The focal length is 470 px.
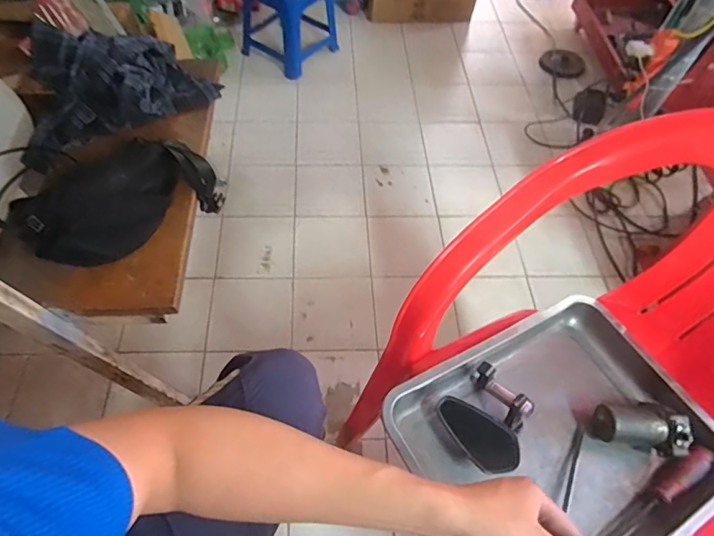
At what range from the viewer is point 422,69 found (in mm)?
1617

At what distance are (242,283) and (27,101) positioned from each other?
715 mm

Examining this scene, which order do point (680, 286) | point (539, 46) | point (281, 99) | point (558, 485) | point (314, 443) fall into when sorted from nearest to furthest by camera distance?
point (314, 443) < point (558, 485) < point (680, 286) < point (281, 99) < point (539, 46)

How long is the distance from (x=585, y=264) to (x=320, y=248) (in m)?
0.671

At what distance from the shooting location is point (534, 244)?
1.261 m

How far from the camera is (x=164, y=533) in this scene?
1.249 ft

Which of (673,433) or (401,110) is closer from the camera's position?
(673,433)

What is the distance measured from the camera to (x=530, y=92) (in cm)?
154.4

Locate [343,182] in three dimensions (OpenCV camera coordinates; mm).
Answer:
(-43, -246, 1347)

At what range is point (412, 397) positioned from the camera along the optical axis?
601 millimetres

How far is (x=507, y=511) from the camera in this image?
1.213 feet

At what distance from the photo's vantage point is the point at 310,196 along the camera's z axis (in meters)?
1.303

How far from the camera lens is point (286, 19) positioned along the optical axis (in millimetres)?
1428

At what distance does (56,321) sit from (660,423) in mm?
821

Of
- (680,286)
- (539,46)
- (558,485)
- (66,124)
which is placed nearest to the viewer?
(558,485)

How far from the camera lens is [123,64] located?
2.537ft

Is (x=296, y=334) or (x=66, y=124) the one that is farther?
(x=296, y=334)

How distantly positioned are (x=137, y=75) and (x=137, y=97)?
0.118 feet

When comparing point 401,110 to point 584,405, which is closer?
point 584,405

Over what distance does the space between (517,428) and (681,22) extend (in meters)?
1.079

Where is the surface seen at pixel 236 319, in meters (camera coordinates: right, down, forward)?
(-0.288, 0.122, 1.092)

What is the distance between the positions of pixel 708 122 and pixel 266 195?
983 mm

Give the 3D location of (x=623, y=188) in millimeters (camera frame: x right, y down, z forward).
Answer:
(733, -220, 1350)
